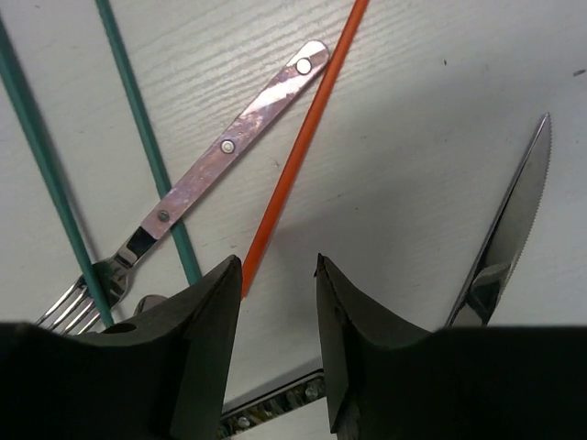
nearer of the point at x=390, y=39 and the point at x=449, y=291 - the point at x=390, y=39
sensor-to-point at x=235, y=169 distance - 17.0 centimeters
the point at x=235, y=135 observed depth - 15.9 centimeters
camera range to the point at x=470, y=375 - 3.1 centimeters
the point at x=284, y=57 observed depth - 15.2 centimeters
